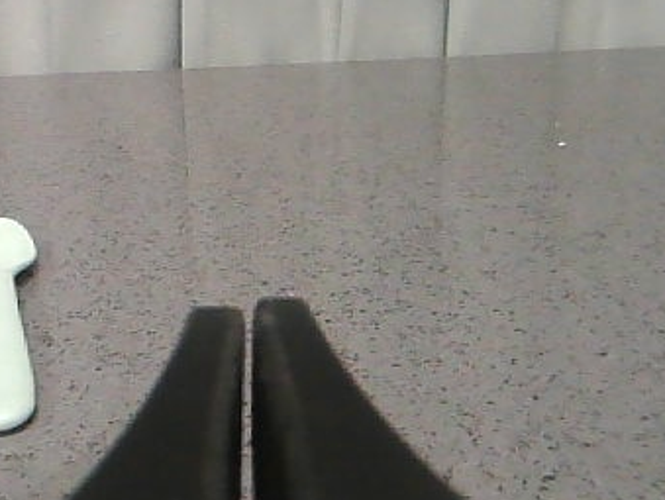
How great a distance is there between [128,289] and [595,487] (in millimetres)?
207

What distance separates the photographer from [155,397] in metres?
0.095

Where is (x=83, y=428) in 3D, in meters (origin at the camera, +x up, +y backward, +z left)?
(-0.061, -0.337, 0.085)

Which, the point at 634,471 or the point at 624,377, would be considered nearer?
the point at 634,471

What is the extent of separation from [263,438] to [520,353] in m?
0.299

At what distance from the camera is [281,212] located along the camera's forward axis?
512 mm

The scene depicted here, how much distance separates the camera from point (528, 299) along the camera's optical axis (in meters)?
0.433

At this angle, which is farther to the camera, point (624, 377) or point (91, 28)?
point (91, 28)

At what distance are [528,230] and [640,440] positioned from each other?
0.552 feet

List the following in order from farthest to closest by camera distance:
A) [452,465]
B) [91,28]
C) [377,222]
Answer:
[91,28] > [377,222] > [452,465]

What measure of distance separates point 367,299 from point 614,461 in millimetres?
128

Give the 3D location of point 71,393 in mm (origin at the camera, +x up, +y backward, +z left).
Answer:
(-52, -355, 94)

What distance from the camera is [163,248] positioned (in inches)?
18.36

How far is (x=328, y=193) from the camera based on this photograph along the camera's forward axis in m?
0.537

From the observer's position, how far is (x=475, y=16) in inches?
32.29

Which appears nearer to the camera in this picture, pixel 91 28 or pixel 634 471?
pixel 634 471

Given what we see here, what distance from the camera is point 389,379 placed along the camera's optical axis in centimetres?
37.1

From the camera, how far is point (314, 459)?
0.086m

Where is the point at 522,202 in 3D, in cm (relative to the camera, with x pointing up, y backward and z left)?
(2.6, -53.1, -10.1)

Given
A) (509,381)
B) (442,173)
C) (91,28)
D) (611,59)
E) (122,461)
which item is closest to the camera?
(122,461)

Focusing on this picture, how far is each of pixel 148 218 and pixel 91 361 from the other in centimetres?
13.7

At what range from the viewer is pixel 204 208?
0.512 meters

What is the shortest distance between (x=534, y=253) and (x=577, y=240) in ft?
0.095
